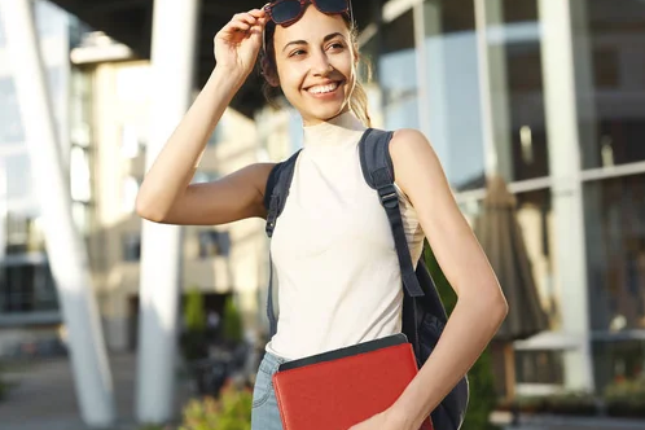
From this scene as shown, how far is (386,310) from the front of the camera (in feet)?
5.49

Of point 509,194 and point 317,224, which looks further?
point 509,194

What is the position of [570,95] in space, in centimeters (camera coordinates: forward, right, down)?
(1104, 304, -147)

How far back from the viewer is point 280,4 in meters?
1.82

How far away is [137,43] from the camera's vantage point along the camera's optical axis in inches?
658

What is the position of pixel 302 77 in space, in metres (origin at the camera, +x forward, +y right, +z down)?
(1.80, -0.04, -0.28)

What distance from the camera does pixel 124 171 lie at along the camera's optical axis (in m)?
39.5

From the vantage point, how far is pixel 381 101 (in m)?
14.4

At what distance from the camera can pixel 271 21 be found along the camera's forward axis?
6.17ft

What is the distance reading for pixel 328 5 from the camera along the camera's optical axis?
1.81 meters

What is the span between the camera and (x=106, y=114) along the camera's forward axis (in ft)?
131

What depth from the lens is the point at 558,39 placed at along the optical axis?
1117 centimetres

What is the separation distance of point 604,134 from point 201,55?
8634 millimetres

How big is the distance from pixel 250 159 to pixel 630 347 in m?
27.4

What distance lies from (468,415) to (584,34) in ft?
22.8

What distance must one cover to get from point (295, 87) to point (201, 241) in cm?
3740

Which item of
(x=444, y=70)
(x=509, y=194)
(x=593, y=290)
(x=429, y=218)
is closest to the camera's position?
(x=429, y=218)

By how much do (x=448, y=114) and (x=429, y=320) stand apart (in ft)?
36.2

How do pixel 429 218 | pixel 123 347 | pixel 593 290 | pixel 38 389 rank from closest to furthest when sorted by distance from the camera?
pixel 429 218, pixel 593 290, pixel 38 389, pixel 123 347

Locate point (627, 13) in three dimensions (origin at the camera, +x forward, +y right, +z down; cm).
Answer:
(1054, 357, -236)

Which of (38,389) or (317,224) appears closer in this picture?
(317,224)

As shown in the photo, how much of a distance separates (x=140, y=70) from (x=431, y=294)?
1538 inches

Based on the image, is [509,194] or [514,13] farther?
[514,13]
